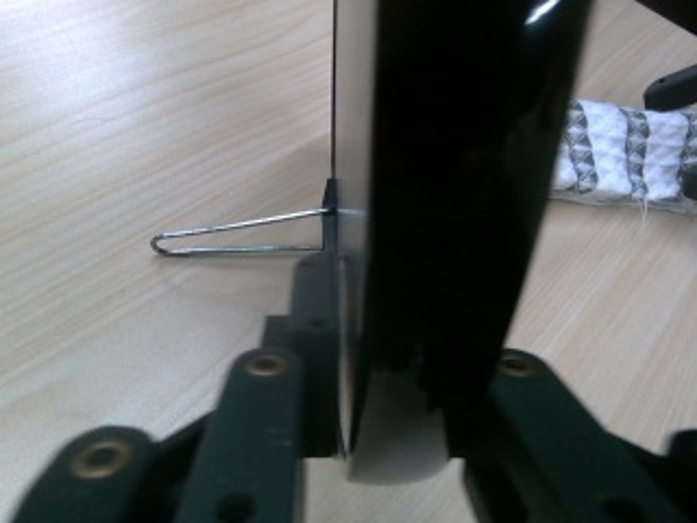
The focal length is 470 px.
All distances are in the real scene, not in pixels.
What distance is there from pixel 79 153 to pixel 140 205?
0.136 ft

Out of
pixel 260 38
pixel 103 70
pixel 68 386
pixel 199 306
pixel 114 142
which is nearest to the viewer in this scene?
pixel 68 386

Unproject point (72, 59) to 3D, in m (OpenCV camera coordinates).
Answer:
(-0.145, -0.106, 0.237)

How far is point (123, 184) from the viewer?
0.672 ft

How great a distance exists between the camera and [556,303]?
22.6 cm

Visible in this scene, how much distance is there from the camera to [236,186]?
0.219 m

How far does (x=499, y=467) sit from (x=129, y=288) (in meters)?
0.157

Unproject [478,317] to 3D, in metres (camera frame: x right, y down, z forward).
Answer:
(0.015, 0.007, 0.057)

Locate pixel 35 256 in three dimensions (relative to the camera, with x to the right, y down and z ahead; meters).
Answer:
(-0.123, -0.002, 0.177)

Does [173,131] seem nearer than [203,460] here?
No

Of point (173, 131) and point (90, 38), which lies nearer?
point (173, 131)

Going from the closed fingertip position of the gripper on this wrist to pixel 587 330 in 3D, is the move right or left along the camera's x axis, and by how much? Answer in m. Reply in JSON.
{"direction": "right", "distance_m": 0.107}

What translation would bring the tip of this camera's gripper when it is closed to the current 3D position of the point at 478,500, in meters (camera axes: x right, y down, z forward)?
(0.018, 0.029, -0.041)

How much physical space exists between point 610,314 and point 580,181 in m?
0.067

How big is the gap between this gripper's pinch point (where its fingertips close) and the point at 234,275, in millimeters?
94

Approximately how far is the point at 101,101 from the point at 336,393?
0.716 feet

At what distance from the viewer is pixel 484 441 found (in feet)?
0.231

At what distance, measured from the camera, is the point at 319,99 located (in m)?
0.265

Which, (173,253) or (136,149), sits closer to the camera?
(173,253)

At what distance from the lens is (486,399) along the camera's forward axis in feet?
0.228

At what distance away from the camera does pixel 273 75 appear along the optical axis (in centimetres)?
26.6

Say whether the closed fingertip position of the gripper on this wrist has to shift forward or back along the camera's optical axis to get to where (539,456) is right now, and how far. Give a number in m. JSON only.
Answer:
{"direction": "back", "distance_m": 0.057}

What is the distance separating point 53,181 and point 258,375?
178 mm

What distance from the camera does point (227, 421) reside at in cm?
6.1

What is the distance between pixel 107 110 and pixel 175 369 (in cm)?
13.9

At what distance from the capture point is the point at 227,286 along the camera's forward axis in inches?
7.52

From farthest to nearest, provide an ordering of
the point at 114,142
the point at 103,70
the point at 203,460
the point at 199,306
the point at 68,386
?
1. the point at 103,70
2. the point at 114,142
3. the point at 199,306
4. the point at 68,386
5. the point at 203,460
